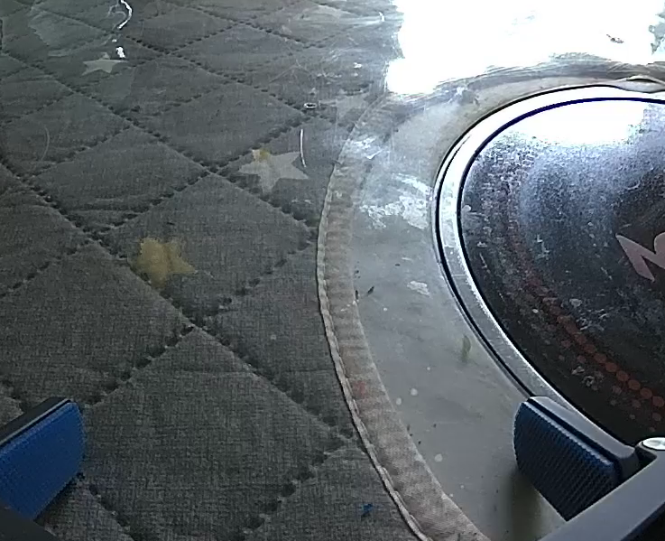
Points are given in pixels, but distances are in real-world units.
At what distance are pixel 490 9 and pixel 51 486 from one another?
36.1cm

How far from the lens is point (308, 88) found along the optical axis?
29.5 cm

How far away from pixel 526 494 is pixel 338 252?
9.4cm

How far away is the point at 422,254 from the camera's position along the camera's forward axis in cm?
20.9

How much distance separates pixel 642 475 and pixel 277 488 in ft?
0.273

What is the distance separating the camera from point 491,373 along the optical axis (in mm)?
175

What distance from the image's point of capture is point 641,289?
0.203 metres

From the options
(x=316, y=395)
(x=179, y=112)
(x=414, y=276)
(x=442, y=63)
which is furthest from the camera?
(x=442, y=63)

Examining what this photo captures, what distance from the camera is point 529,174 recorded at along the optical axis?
9.79 inches

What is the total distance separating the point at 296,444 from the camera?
0.155 metres

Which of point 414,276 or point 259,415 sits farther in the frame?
point 414,276

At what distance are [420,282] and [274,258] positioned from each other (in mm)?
45

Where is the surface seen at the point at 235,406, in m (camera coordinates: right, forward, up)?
(-0.024, 0.163, -0.034)

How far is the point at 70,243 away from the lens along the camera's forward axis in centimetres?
21.1

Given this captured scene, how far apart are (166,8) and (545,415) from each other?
342 millimetres

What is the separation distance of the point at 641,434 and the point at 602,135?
0.157m

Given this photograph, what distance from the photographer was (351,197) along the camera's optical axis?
0.231 metres

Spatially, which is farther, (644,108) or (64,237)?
(644,108)

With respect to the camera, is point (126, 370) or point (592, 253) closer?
point (126, 370)

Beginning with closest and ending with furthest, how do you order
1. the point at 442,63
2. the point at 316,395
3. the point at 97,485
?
the point at 97,485 < the point at 316,395 < the point at 442,63

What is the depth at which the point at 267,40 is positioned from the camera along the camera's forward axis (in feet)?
1.112

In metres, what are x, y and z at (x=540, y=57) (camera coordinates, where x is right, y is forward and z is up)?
(0.110, 0.330, 0.111)

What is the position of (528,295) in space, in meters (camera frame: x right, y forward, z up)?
(0.060, 0.199, -0.008)
